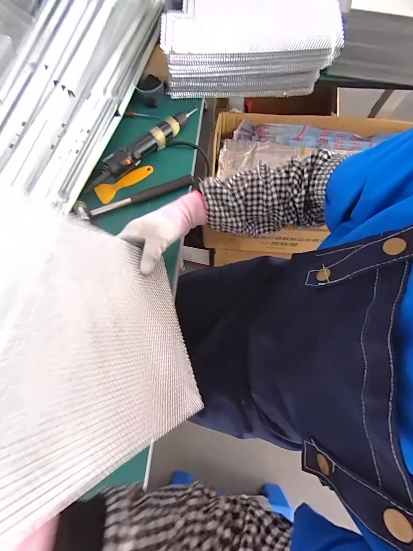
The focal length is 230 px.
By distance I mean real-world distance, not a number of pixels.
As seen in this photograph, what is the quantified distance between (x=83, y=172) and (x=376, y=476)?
56.8cm

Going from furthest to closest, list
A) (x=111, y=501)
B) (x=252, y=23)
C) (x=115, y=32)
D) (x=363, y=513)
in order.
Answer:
(x=252, y=23)
(x=115, y=32)
(x=111, y=501)
(x=363, y=513)

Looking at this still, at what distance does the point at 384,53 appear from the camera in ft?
1.610

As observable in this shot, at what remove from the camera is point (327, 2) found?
1.844ft

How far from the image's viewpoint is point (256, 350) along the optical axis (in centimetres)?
45.0

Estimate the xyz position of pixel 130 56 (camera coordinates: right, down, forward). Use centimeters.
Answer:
(-16.4, -47.1, 50.4)

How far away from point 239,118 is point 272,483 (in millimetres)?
1400

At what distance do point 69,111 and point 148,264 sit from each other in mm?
380

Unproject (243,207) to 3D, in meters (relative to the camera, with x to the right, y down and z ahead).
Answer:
(0.059, -0.108, 0.373)

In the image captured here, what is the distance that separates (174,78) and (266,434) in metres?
0.768

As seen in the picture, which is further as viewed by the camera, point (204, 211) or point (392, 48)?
point (392, 48)

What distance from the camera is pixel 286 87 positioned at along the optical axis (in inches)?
21.30

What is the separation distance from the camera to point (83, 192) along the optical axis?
469 mm

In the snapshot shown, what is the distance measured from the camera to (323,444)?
212 millimetres

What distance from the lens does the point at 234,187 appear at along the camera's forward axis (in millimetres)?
381

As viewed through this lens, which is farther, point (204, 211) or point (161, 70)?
point (161, 70)

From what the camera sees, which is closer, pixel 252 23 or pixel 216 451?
pixel 252 23

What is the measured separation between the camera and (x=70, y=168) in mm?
436

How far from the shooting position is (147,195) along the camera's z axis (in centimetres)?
48.8

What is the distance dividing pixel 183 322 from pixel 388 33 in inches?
27.76

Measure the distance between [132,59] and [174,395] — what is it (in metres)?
0.665

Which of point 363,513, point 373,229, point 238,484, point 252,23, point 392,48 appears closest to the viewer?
point 363,513

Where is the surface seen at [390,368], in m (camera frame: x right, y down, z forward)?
(0.136, 0.069, 0.174)
